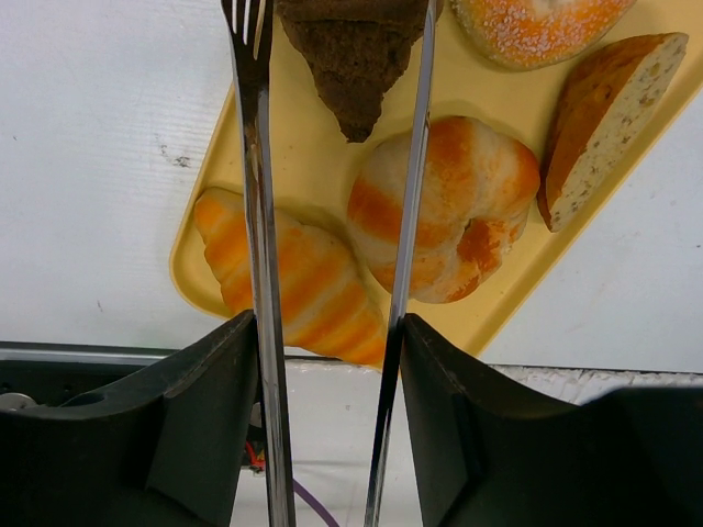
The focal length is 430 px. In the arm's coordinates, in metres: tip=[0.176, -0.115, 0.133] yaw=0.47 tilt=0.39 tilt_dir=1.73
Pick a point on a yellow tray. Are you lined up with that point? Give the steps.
Yellow tray: pixel (315, 161)
Where the gripper would land: (313, 202)
Offset right in the image ≈ 0.002 m
Offset up in the image ≈ 0.024 m
Image right, in the arm's axes = (cos(yaw), sin(yaw)) = (cos(0.47), sin(0.47)) = (0.892, 0.453)
Image up, in the arm's axes = (-sin(yaw), cos(yaw)) = (-0.453, 0.892)
Move = offset right * image right + offset up * image up = 0.002 * (0.892, 0.453) + 0.024 * (-0.453, 0.892) = (-0.009, 0.022) m
New position = tip + move = (0.176, -0.115) + (-0.009, 0.022) = (0.167, -0.093) m
Distance to move = sqrt((-0.009)^2 + 0.022^2) = 0.024 m
Lined up (within 0.02 m)? 0.024 >= 0.02, so no
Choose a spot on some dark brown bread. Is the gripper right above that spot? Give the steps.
Dark brown bread: pixel (355, 43)
Where the gripper would land: (313, 202)
Offset right in the image ≈ 0.017 m
Offset up in the image ≈ 0.084 m
Image right, in the arm's axes = (cos(yaw), sin(yaw)) = (cos(0.47), sin(0.47)) = (0.892, 0.453)
Image up, in the arm's axes = (-sin(yaw), cos(yaw)) = (-0.453, 0.892)
Move = offset right * image right + offset up * image up = 0.017 * (0.892, 0.453) + 0.084 * (-0.453, 0.892) = (-0.023, 0.083) m
New position = tip + move = (0.176, -0.115) + (-0.023, 0.083) = (0.153, -0.032) m
Distance to move = sqrt((-0.023)^2 + 0.083^2) = 0.086 m
Lined up (within 0.02 m)? 0.086 >= 0.02, so no
